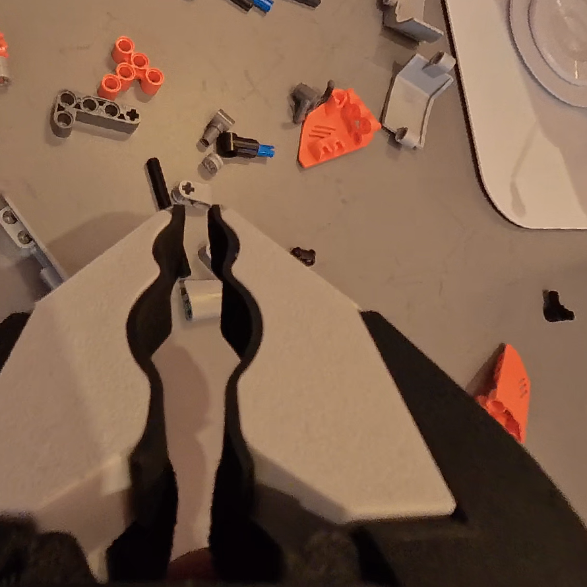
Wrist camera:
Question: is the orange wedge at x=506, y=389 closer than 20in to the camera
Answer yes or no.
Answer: yes

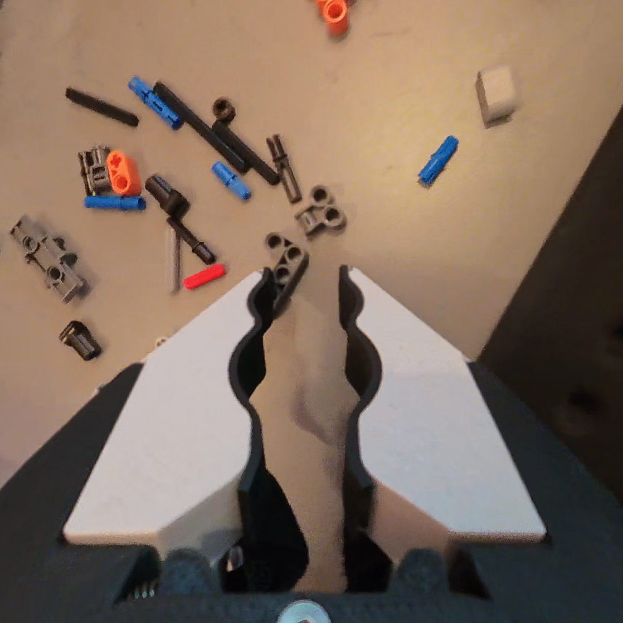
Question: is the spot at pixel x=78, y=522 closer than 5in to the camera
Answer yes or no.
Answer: yes

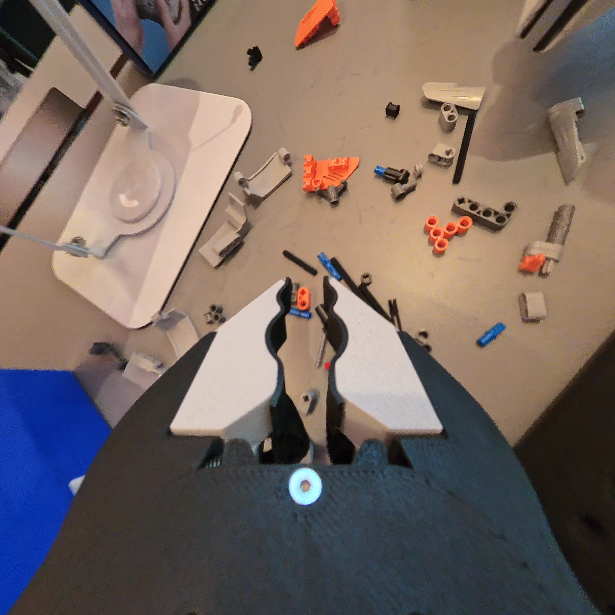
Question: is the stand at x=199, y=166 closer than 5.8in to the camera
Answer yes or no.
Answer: no

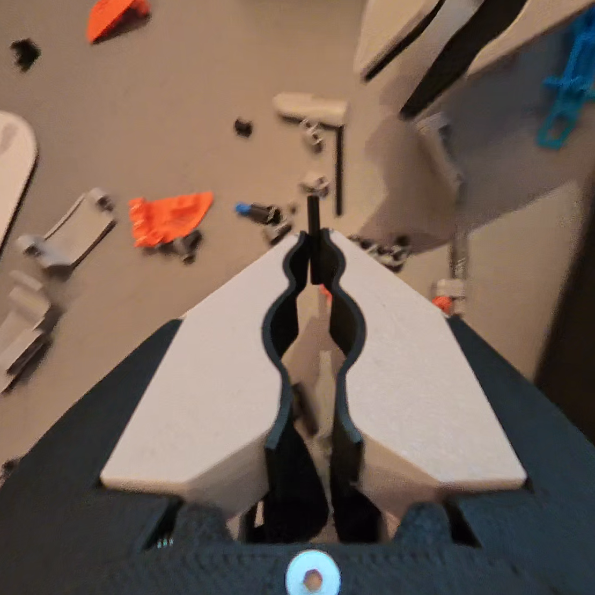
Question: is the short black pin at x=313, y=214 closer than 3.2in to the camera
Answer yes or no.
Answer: no

